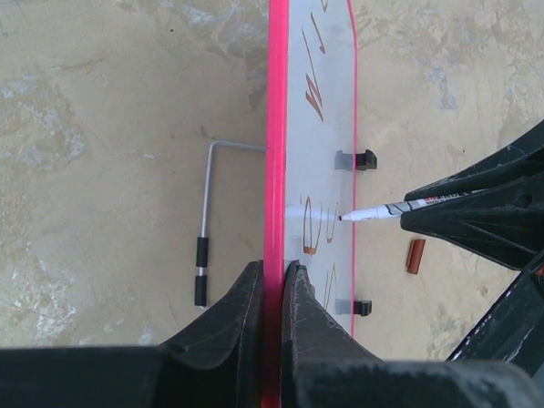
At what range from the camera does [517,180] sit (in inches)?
7.81

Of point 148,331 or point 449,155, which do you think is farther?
point 449,155

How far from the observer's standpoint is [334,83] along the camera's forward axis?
0.265m

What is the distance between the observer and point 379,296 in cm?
42.2

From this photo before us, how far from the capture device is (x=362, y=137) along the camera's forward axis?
0.423 metres

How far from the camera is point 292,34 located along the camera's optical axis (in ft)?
0.474

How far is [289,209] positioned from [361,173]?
301mm

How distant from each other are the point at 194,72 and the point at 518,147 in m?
0.274

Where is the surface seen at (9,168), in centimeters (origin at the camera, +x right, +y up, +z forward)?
(-20.1, 2.7, 31.3)

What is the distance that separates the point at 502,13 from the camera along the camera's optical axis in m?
0.509

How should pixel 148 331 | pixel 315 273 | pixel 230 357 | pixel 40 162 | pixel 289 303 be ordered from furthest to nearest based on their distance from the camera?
1. pixel 148 331
2. pixel 40 162
3. pixel 315 273
4. pixel 289 303
5. pixel 230 357

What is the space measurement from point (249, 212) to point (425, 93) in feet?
0.858

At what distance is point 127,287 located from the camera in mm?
336

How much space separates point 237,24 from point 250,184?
15.5cm

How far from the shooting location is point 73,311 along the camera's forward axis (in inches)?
12.68

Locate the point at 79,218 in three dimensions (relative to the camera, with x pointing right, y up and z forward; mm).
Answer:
(-155, -12, 327)

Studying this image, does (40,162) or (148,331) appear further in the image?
(148,331)

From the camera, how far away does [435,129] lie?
1.506ft

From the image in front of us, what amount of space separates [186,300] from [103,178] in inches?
4.93

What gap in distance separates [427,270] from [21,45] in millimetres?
449

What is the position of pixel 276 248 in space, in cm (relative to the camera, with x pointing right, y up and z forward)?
(0.2, -1.4, 12.6)

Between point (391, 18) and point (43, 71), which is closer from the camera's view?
point (43, 71)

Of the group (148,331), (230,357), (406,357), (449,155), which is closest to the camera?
(230,357)
